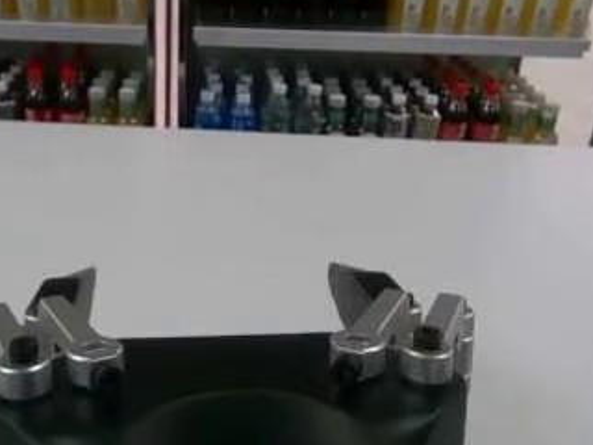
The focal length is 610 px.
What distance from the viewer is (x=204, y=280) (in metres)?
0.361

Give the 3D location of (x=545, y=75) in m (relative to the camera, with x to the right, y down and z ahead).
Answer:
(0.682, -0.410, 1.740)

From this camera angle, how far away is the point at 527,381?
31.9cm

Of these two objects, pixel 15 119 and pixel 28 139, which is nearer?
pixel 28 139

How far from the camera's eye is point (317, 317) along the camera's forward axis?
344 millimetres

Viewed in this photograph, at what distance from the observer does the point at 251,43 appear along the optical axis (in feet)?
4.251

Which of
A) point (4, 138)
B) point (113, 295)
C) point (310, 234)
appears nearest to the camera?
point (113, 295)

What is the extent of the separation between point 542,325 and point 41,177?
36.5 cm

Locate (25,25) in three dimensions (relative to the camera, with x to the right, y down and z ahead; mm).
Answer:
(-582, -422, 1217)

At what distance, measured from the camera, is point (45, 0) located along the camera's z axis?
1.237 m

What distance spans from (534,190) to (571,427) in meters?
0.264

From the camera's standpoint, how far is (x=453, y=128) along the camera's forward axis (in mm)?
1437

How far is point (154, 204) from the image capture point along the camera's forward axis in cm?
43.8

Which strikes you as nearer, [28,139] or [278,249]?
[278,249]

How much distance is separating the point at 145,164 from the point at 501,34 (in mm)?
1114

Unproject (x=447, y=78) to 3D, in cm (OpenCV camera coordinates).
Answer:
(36.0, -34.9, 150.1)

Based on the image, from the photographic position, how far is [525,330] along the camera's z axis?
1.160 ft

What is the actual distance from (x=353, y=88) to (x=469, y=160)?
3.158 ft

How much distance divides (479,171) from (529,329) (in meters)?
0.212

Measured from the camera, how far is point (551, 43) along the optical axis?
137.5cm

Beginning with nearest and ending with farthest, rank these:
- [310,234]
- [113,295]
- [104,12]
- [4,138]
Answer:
[113,295] < [310,234] < [4,138] < [104,12]

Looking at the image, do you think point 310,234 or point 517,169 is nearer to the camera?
point 310,234

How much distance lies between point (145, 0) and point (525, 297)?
3.699ft
